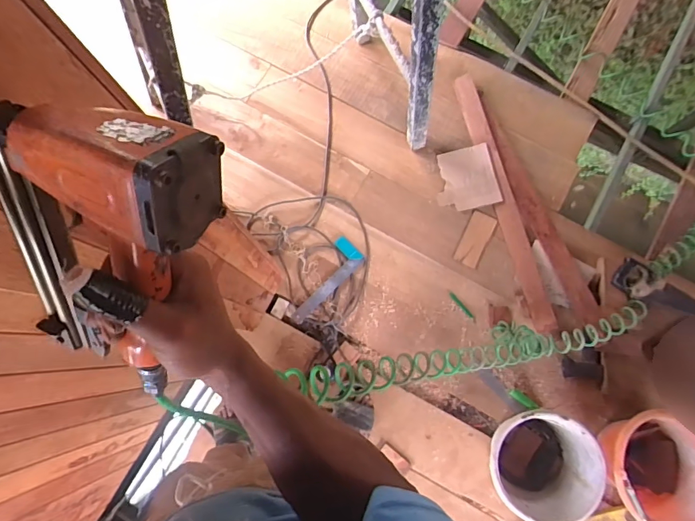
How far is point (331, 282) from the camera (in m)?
1.452
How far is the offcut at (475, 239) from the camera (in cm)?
146.7
